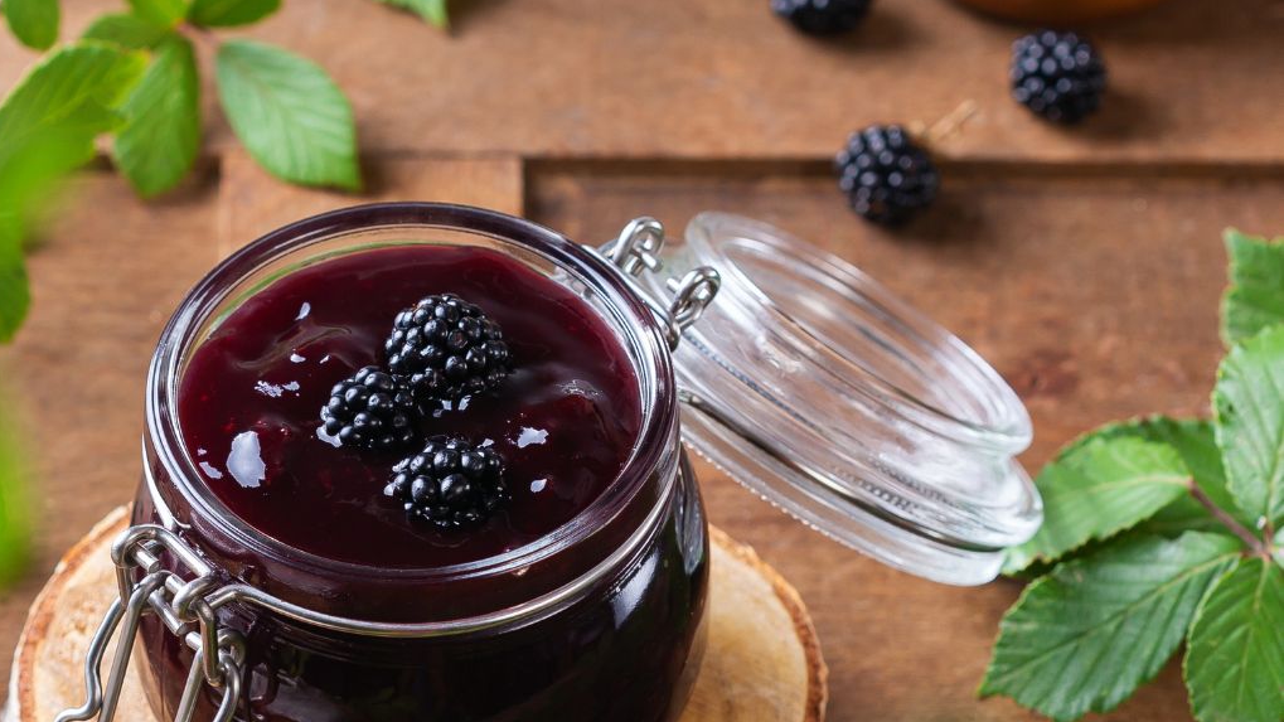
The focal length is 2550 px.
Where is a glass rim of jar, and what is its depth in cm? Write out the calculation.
Position in the image: (420, 222)
Endpoints: (154, 359), (670, 379)
Apparent span = √((670 − 154)² + (379 − 359)²) = 516 px
Real span ≈ 8.8 cm
Depth = focal length × real span ÷ apparent span = 2550 × 8.8 ÷ 516 = 43.5 cm
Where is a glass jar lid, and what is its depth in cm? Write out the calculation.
Position in the image: (839, 400)
Endpoints: (629, 228), (1016, 543)
Apparent span = √((1016 − 629)² + (543 − 228)²) = 499 px
Real span ≈ 9.2 cm
Depth = focal length × real span ÷ apparent span = 2550 × 9.2 ÷ 499 = 47.0 cm
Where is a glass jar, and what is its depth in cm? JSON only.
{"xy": [558, 605], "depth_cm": 41.2}
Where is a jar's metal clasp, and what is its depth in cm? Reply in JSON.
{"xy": [207, 669], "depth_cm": 41.1}
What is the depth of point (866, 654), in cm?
53.2
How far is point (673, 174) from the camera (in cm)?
62.4
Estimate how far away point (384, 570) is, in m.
0.397
